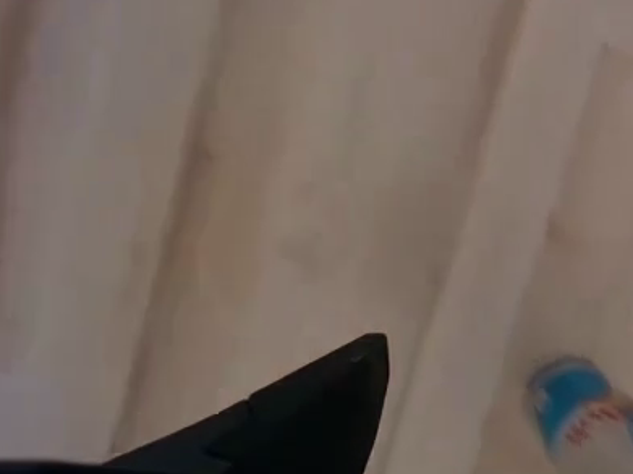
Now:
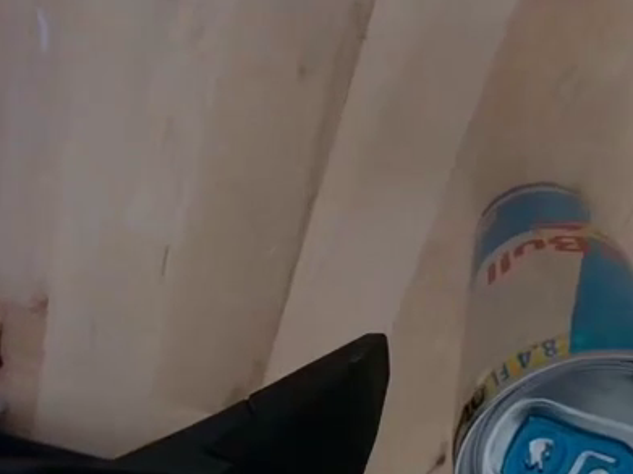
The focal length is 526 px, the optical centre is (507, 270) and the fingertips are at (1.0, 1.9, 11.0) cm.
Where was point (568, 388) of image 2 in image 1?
out of view
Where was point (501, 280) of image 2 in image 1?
[584, 443]
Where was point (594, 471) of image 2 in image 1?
out of view
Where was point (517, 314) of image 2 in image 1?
[610, 465]
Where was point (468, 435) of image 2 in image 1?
out of view
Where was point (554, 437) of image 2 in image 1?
out of view
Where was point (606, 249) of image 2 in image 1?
out of view
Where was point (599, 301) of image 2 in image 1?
out of view
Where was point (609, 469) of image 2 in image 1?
out of view
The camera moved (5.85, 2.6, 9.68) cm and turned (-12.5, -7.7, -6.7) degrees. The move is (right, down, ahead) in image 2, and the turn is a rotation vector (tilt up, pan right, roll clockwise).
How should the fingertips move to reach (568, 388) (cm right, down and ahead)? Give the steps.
Same point in image 1: out of view, so can't triangulate
Depth by eye ≈ 8.9 cm
Right of the camera = (x - centre x) × depth / focal length = (568 - 507) × 8.9 / 526 = 1.0 cm
Down from the camera = (y - centre y) × depth / focal length = (388 - 270) × 8.9 / 526 = 2.0 cm
Offset = (right, down, depth) - fingertips = (1.0, 2.0, 8.9) - (1.0, 1.9, 11.0) = (0.0, 0.1, -2.1) cm
Between the fingers? yes
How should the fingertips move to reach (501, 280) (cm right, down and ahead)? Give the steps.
Same point in image 1: (584, 443)
Lens distortion: small
Corrected for the turn = (584, 443) rotated by (12.5, 7.7, 6.7) degrees = (639, 337)
Disparity in x = 639 - 501 = 138 px
Pixels from centre = 639 - 507 = 132 px
Depth = (focal length × move right - pixels from centre × move ahead) / disparity = (526 × 5.85 - 132 × 9.68) / 138 = (3077.1 - 1277.76) / 138 = 1799.34 / 138 = 13.0 cm
Right of the camera = (x - centre x) × depth / focal length = (501 - 507) × 13.0 / 526 = -0.1 cm
Down from the camera = (y - centre y) × depth / focal length = (280 - 270) × 13.0 / 526 = 0.2 cm
Offset = (right, down, depth) - fingertips = (-0.1, 0.2, 13.0) - (1.0, 1.9, 11.0) = (-1.1, -1.7, 2.0) cm
Between the fingers? no
